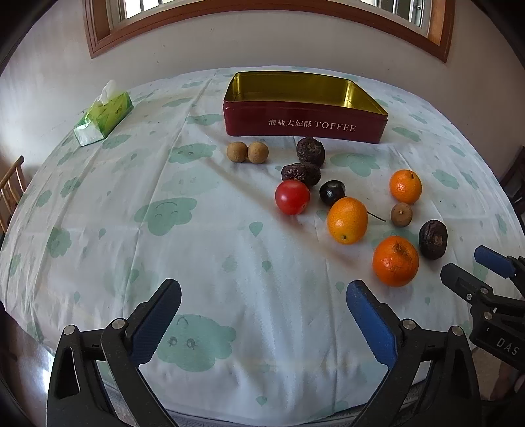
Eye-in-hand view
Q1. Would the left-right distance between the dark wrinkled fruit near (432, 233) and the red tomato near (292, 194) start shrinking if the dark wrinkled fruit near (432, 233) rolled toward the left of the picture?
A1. Yes

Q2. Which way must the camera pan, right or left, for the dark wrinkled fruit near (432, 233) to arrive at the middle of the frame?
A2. Right

